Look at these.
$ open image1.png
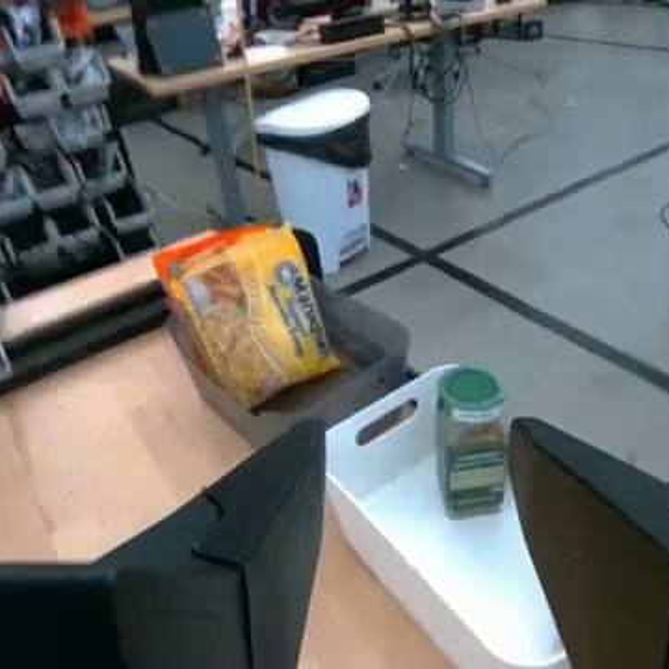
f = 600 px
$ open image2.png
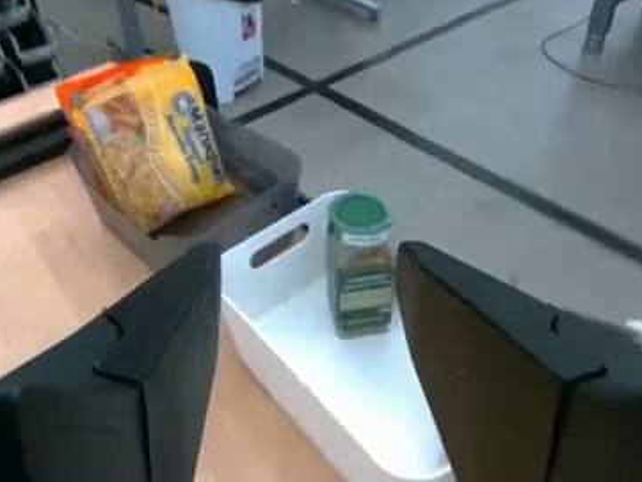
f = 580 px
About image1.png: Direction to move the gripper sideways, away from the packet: right.
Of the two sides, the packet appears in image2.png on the left.
